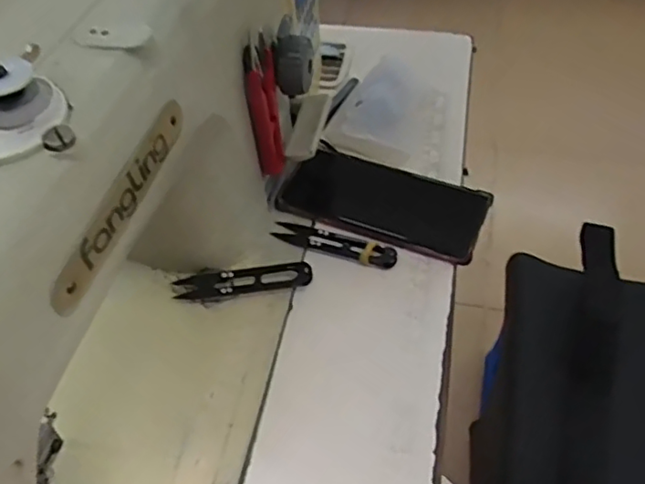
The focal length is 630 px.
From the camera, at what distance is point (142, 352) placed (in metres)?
0.43

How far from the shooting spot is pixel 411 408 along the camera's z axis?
0.41 metres

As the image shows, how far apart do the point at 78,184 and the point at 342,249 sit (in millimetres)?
261

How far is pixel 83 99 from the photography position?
264 mm

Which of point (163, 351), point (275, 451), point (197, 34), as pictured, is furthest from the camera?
point (163, 351)

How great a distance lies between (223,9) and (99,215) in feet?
0.52

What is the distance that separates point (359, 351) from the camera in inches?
17.27

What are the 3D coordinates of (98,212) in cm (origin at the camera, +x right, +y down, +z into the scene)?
(-9.4, -1.2, 26.3)

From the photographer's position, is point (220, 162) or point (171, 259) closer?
point (220, 162)

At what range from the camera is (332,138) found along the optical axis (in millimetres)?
551

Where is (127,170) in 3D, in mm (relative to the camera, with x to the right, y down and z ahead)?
(-87, -32, 280)

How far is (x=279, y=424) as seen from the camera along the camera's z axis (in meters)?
0.40

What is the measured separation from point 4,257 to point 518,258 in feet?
3.13

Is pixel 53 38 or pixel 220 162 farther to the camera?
pixel 220 162

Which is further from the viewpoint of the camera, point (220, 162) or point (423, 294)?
point (423, 294)

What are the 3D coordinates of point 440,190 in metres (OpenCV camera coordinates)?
(0.100, -0.044, 0.529)

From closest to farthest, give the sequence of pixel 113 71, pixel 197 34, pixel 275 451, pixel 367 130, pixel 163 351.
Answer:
pixel 113 71 < pixel 197 34 < pixel 275 451 < pixel 163 351 < pixel 367 130

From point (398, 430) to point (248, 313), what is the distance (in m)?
0.13

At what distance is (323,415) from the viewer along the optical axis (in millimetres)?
409

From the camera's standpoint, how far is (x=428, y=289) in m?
0.46

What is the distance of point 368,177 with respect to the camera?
0.56 metres

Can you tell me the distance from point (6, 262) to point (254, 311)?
0.795ft

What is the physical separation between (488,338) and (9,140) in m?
1.25
